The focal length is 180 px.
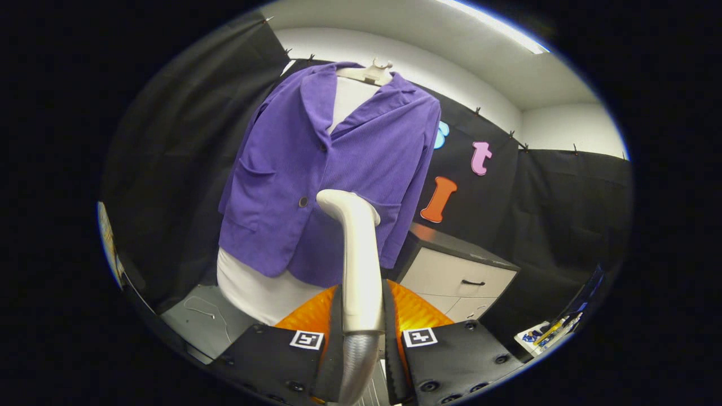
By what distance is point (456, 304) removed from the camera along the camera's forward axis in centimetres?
56.8

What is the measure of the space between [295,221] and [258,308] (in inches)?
13.56

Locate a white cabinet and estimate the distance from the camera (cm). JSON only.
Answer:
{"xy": [456, 277], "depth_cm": 50.7}

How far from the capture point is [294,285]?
1.318ft

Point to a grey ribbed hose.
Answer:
[355, 360]

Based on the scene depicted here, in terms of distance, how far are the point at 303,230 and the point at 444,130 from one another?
115.6 cm

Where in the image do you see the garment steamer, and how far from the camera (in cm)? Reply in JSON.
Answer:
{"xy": [358, 253], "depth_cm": 13.7}

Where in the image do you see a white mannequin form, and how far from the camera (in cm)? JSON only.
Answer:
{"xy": [257, 290], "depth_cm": 38.8}

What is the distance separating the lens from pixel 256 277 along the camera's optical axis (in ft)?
1.260

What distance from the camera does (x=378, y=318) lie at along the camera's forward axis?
0.094m

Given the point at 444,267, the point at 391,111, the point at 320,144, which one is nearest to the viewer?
the point at 320,144

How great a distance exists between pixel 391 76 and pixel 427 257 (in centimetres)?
58.7

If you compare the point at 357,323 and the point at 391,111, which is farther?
the point at 391,111

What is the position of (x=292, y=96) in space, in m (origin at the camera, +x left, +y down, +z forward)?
(0.174, -0.307, 0.331)

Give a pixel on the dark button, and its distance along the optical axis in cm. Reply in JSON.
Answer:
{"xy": [303, 201], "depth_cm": 34.6}

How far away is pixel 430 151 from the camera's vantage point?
0.410 meters

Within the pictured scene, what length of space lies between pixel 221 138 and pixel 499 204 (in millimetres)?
1891

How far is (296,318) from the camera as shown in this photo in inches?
3.20

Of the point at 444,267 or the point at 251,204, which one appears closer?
the point at 251,204

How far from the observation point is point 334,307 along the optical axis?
0.096 meters

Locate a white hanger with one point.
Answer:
(370, 72)

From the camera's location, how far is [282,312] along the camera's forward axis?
40.9cm

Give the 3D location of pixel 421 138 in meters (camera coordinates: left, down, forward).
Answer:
(-0.126, -0.188, 0.383)
